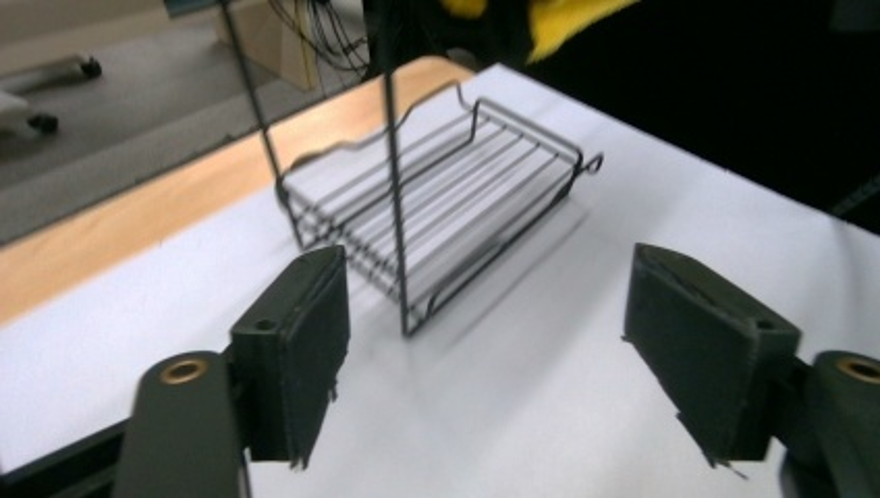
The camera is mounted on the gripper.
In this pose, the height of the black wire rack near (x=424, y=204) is 12.7 cm.
